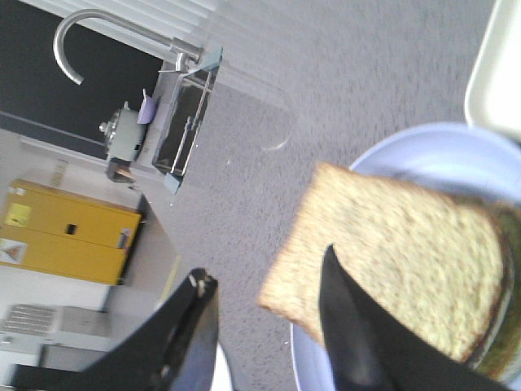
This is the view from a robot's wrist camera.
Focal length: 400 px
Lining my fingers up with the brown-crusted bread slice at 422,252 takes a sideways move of 8 cm to the right.
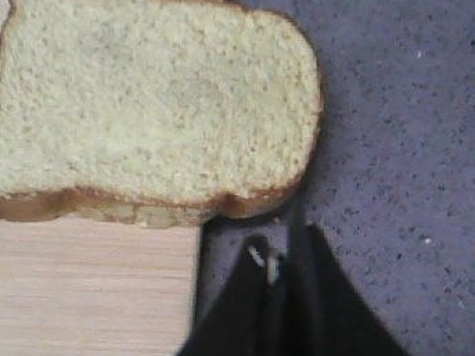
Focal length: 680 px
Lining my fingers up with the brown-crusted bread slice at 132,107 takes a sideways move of 6 cm to the left.
